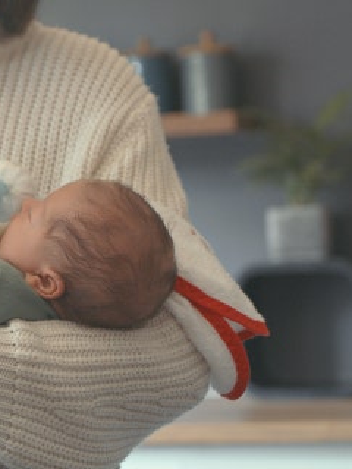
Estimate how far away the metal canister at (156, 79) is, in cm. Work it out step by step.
Endpoints: (137, 41), (179, 109)
Physical size ~ 22.1 cm
Apparent size = sqrt((179 - 137)**2 + (109 - 41)**2) = 80 px
Focal length ~ 1350 px
Depth = focal length * physical size / apparent size = 1350 * 22.1 / 80 = 372.9 cm
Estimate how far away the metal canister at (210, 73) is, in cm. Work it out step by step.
Endpoints: (204, 30), (211, 113)
Physical size ~ 23.0 cm
Apparent size = sqrt((211 - 204)**2 + (113 - 30)**2) = 83 px
Depth = focal length * physical size / apparent size = 1350 * 23.0 / 83 = 374.1 cm
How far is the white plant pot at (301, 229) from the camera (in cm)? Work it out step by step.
Endpoints: (265, 233), (329, 233)
Physical size ~ 17.3 cm
Apparent size = 329 - 265 = 64 px
Depth = focal length * physical size / apparent size = 1350 * 17.3 / 64 = 364.9 cm
